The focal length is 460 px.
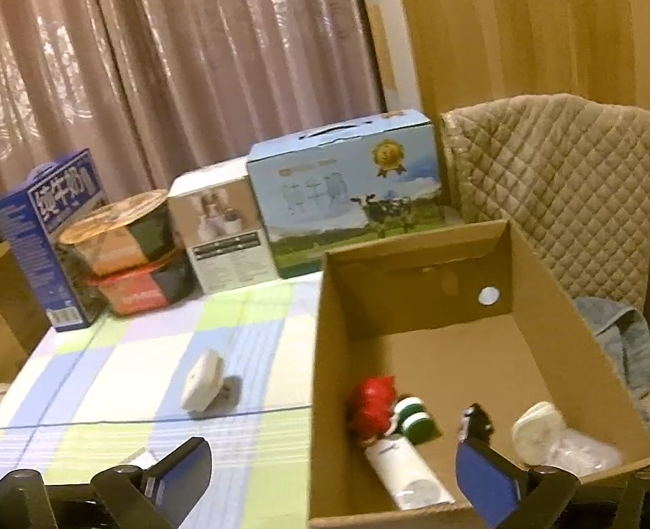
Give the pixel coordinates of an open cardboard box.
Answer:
(336,401)

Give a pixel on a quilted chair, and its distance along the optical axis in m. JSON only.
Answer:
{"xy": [553, 184], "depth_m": 0.752}

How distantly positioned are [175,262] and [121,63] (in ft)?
3.607

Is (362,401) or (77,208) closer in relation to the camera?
(362,401)

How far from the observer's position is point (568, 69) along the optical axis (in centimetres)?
71.1

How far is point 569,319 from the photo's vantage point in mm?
343

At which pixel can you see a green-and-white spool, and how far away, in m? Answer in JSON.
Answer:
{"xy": [415, 417], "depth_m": 0.403}

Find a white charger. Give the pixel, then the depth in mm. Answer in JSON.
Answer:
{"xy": [203, 383], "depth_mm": 489}

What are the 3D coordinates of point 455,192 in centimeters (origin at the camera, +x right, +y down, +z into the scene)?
(23.0, -13.2, 79.9)

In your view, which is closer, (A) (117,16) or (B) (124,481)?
(B) (124,481)

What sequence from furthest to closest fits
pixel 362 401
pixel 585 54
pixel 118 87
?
1. pixel 118 87
2. pixel 585 54
3. pixel 362 401

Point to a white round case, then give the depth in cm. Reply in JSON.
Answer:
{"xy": [537, 432], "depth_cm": 34.1}

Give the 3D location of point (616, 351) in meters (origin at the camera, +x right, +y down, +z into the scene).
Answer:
(0.535, 0.142, 0.723)

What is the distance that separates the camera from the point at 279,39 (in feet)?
4.711

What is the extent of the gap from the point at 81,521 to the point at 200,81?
1693 millimetres

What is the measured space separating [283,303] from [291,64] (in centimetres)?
106.9

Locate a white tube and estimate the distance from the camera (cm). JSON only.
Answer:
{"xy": [407, 473], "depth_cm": 36.4}

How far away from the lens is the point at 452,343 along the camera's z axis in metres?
0.522

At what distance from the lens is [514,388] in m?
0.439

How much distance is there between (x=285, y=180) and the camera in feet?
2.189

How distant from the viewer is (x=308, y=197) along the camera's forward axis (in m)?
0.680

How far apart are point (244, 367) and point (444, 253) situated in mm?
283

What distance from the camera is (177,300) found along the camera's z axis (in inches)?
29.95
